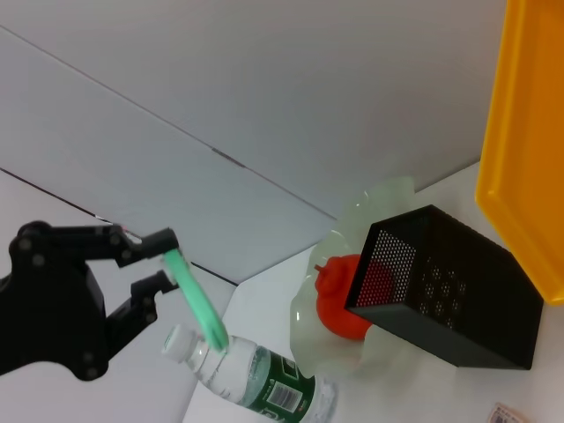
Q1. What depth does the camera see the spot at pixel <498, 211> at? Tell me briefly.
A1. Looks like 11.4 inches.

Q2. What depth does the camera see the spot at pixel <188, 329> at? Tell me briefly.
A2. Looks like 20.3 inches.

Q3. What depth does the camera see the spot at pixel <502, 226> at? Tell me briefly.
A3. Looks like 11.5 inches.

